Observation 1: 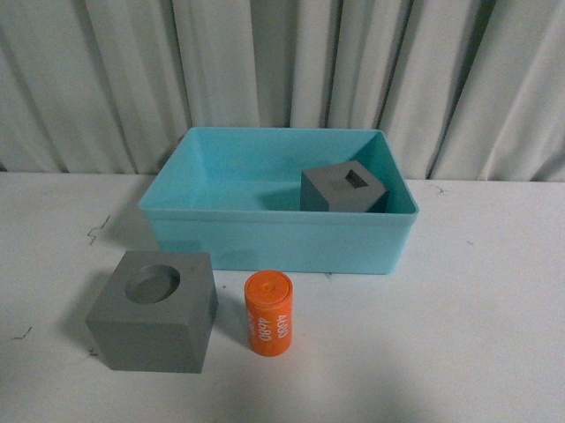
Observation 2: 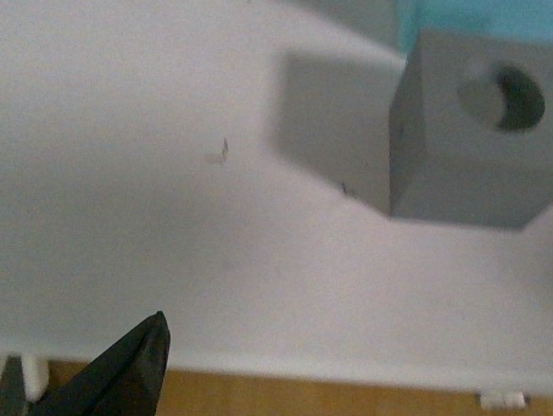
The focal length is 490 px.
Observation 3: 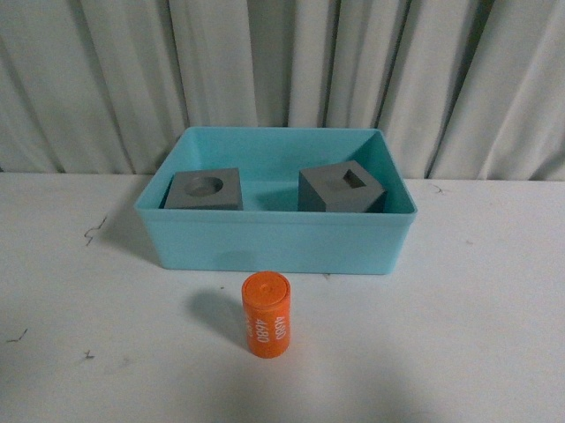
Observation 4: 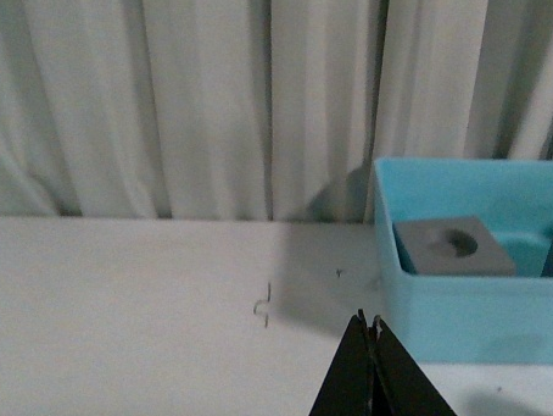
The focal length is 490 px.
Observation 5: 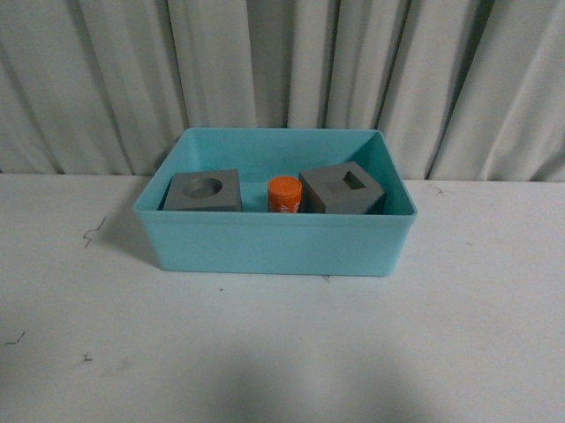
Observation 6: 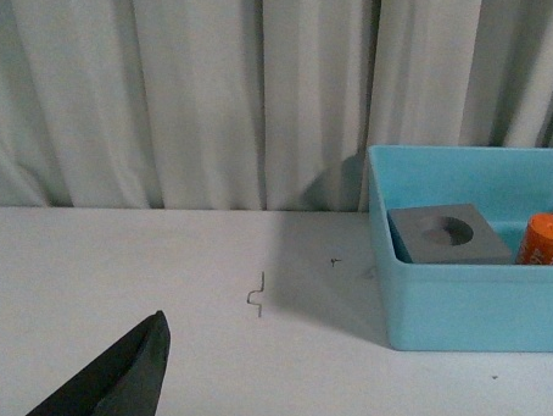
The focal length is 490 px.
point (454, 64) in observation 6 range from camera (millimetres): 518
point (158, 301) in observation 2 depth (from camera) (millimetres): 292
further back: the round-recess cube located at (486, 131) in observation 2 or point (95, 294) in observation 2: point (95, 294) in observation 2
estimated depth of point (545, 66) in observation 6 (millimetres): 522
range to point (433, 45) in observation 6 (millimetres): 504
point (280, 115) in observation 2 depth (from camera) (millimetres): 357
